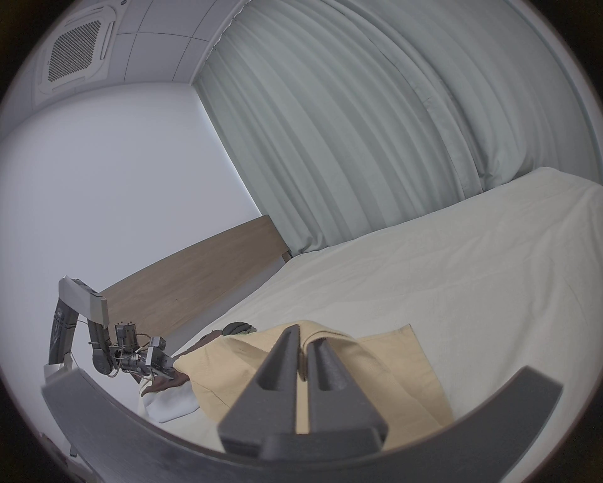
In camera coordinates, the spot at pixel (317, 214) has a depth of 123.5 centimetres.
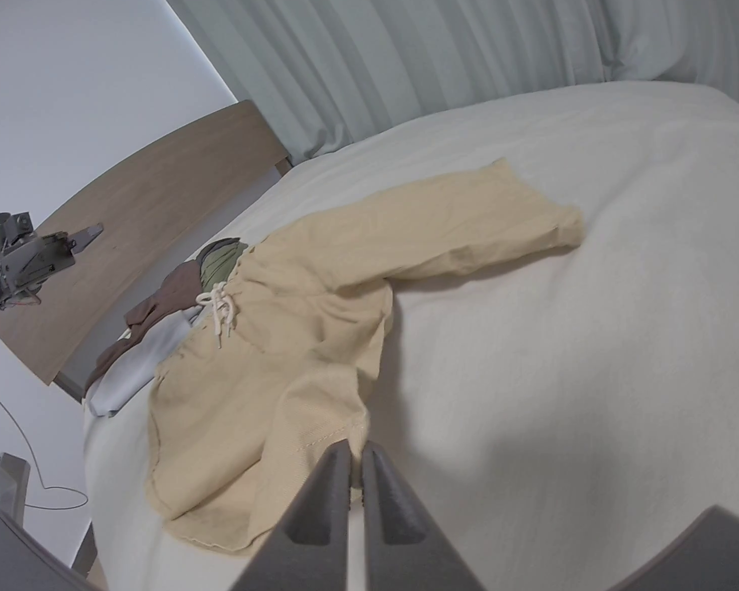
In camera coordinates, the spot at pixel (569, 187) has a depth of 23.0 centimetres.
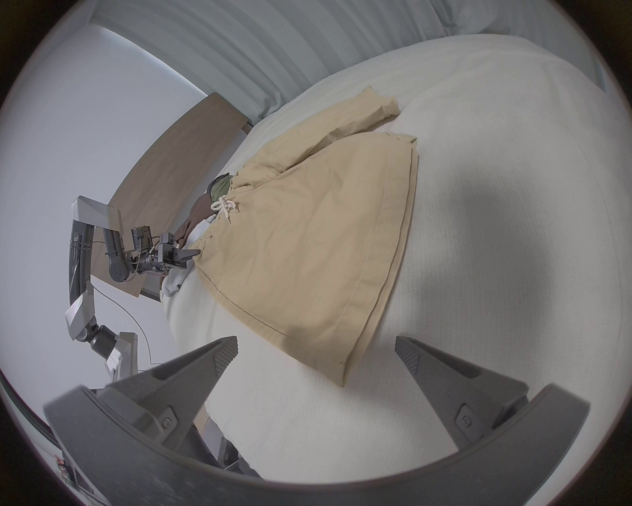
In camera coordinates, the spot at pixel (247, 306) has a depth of 19.9 centimetres.
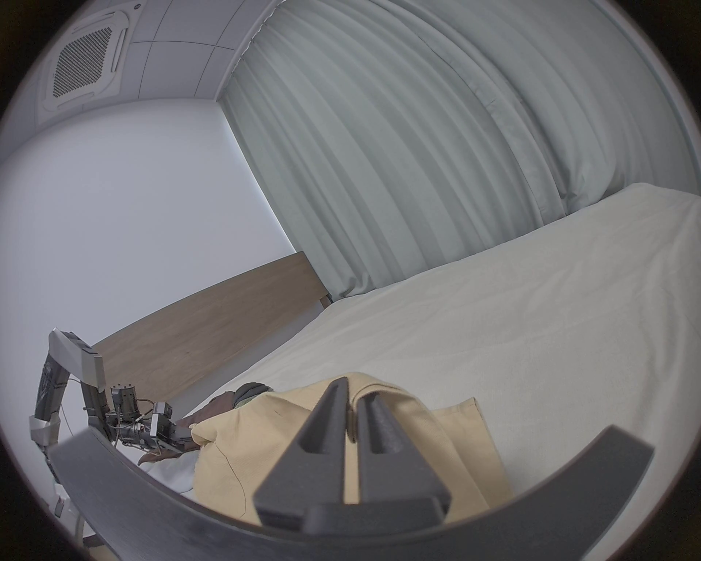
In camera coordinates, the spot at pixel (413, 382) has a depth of 29.8 centimetres.
